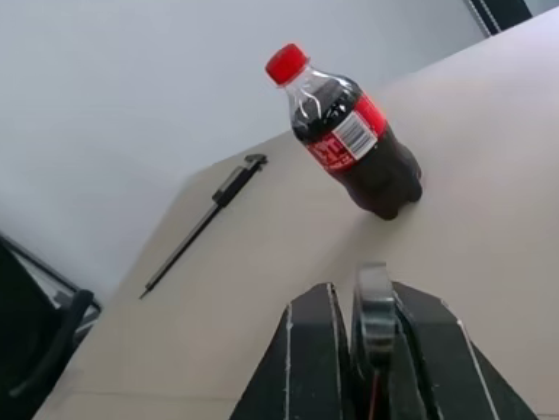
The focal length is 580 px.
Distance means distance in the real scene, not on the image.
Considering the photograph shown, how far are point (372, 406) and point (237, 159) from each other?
76.6 centimetres

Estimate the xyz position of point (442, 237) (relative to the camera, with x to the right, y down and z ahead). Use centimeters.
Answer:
(11.6, 2.0, 40.3)

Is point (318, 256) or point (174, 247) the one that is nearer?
point (318, 256)

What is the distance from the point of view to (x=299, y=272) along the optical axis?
1.648 ft

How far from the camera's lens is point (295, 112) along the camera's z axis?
0.434 meters

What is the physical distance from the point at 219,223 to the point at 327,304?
64.1 centimetres

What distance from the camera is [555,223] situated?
33.8 cm

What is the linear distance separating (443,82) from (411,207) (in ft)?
0.545

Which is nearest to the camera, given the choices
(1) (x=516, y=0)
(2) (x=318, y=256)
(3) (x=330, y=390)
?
(3) (x=330, y=390)

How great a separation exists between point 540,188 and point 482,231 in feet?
0.149

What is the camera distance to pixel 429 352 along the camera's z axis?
0.228ft

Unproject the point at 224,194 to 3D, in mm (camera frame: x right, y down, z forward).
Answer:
(-70, -20, 740)

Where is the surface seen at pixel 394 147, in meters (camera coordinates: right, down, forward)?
(0.087, -0.047, 0.436)

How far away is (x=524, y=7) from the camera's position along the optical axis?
2.451ft

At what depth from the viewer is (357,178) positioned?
436 millimetres

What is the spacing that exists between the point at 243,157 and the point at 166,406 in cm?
39.5

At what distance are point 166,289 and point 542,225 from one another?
0.472 m

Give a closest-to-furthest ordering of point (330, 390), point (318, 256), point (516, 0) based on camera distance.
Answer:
1. point (330, 390)
2. point (318, 256)
3. point (516, 0)

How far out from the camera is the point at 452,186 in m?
0.435

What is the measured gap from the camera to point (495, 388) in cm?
6.5

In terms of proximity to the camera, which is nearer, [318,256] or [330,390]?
[330,390]

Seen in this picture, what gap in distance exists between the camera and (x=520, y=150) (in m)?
0.405
